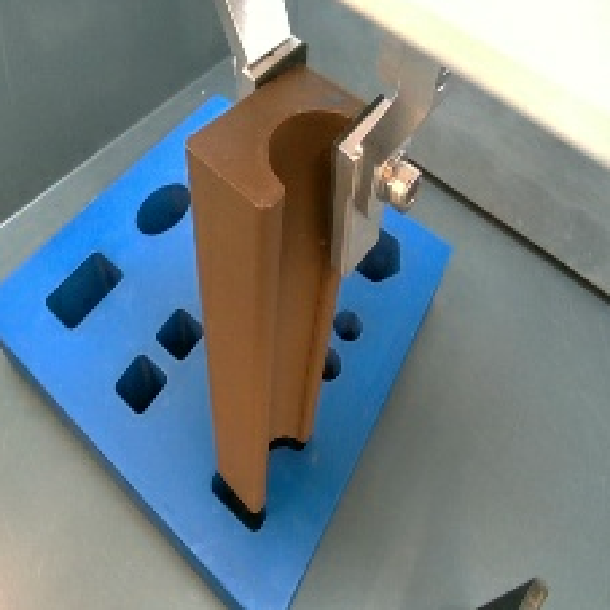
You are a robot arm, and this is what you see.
How far is the point at column 511, row 4 away from the point at column 597, row 197? (Unit: centimetres) Leave out the unit.
36.6
depth from camera for the point at column 597, row 197
(Unit: centimetres) Leave out the unit.
35.9
Estimate how far from the lens the point at column 294, row 221 is. (Unit: centimetres) Leave out the unit.
14.0
